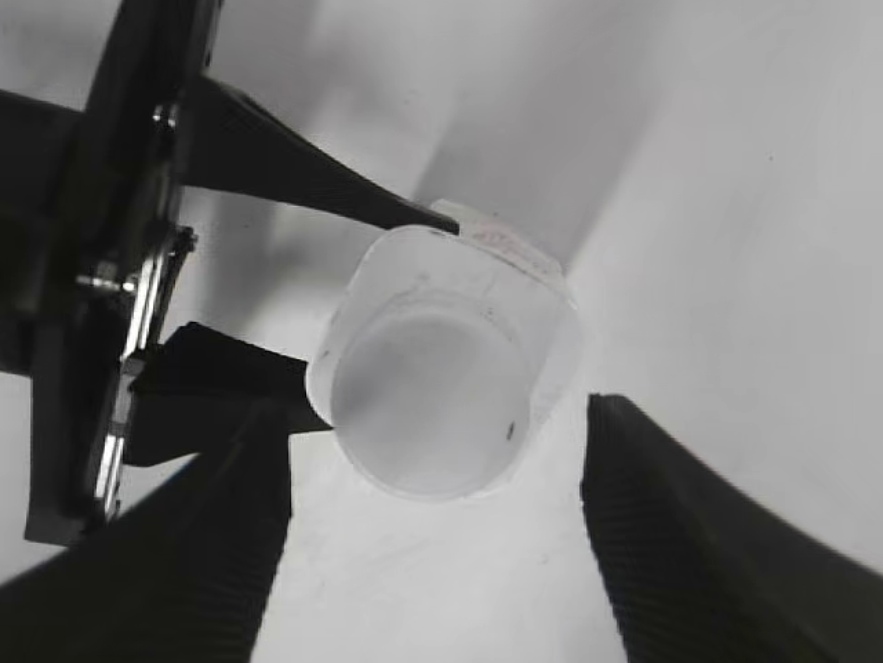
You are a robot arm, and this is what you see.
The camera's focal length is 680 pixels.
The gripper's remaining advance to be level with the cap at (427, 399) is 0.012 metres.
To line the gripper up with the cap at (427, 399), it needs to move 0.002 metres left.
